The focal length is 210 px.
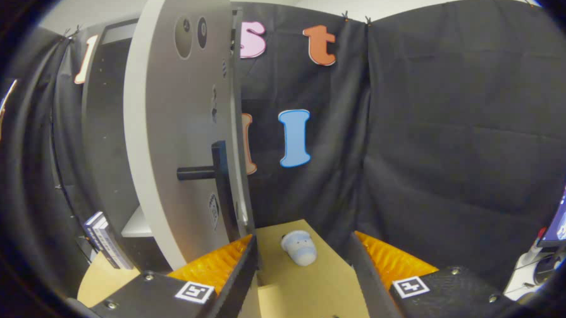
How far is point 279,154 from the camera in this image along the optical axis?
1.01 metres

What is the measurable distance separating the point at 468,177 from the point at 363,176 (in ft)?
2.12

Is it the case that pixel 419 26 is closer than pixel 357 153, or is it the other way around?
pixel 419 26

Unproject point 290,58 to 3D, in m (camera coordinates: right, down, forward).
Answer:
(0.027, -0.576, 0.925)

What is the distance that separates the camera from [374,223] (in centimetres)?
106.8

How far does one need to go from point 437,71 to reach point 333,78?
1.814ft

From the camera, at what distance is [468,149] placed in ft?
1.81

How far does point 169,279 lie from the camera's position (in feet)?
0.25

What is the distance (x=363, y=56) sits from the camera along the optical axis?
100.7 cm

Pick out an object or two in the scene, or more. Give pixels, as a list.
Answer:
- open cabinet door (180, 110)

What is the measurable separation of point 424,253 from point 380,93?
98.9 cm

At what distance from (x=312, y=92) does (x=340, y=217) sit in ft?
2.81

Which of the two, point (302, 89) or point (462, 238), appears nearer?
point (462, 238)

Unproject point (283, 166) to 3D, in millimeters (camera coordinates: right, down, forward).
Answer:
(-1, 43, 1031)

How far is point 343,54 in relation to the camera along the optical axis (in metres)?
0.99

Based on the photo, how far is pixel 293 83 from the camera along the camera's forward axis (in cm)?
95.8

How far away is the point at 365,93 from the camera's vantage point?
106.1 cm
